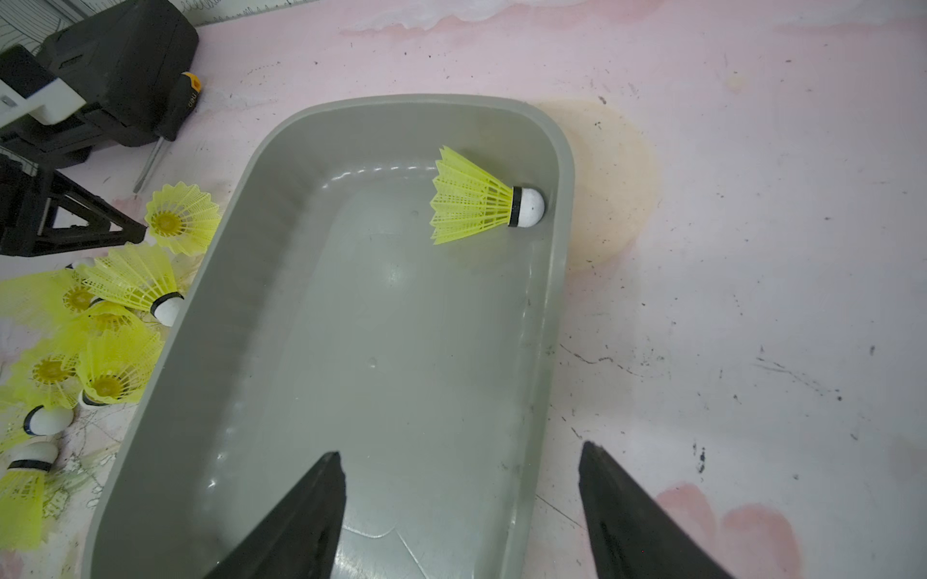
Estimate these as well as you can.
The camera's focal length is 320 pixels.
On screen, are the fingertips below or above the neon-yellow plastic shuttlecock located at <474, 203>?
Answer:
below
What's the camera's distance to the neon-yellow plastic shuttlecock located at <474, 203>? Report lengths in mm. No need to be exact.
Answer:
220
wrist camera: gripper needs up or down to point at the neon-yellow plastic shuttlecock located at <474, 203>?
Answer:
up
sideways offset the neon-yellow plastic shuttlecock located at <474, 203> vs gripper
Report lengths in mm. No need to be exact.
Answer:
right: 9
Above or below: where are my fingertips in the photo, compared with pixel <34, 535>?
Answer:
above
